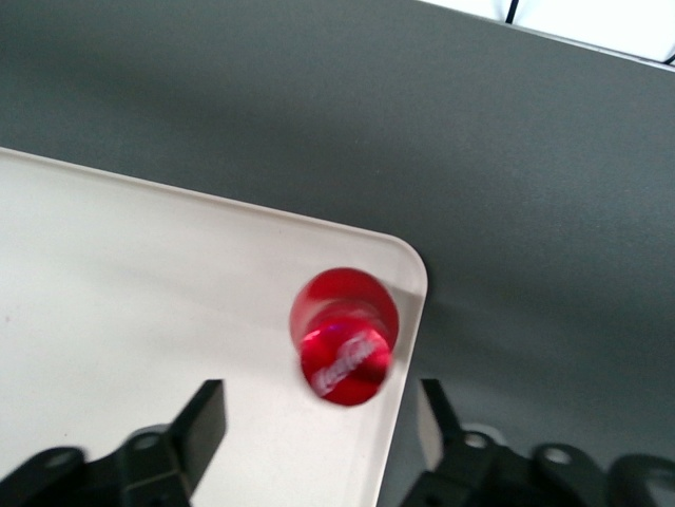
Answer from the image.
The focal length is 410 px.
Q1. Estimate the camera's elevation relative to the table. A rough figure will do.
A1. ~31cm

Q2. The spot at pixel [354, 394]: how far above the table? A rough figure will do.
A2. ~13cm

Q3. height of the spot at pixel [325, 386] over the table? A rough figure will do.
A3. ~13cm

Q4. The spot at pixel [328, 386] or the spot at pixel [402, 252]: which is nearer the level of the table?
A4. the spot at pixel [402, 252]

